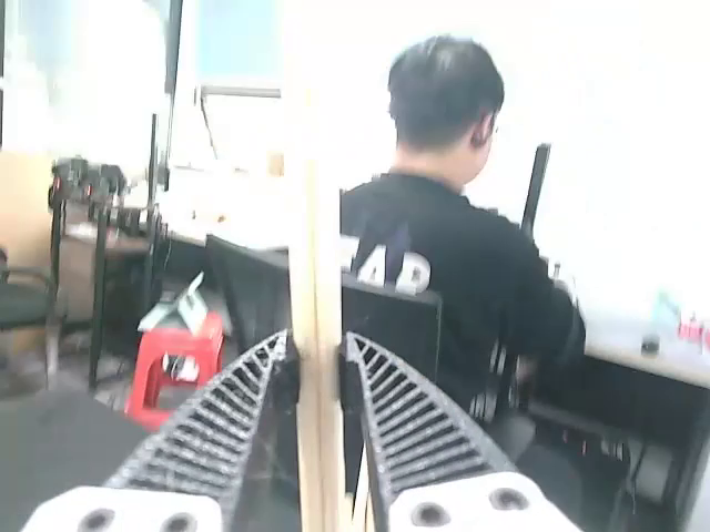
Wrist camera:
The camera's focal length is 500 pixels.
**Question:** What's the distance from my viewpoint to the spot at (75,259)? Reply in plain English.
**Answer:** About 2.19 meters from the camera.

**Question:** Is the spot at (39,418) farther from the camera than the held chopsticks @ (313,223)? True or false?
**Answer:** True.

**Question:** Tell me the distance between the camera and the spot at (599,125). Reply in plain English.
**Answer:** Close to 1.74 meters.

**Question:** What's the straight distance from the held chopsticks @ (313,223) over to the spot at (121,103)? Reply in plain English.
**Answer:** Close to 2.79 meters.

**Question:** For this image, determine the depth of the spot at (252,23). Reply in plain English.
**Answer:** That's 2.42 meters.

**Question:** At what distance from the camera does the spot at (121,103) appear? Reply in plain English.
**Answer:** Looks like 2.55 meters.

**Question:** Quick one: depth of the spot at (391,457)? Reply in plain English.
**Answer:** The spot at (391,457) sits about 0.09 meters away.

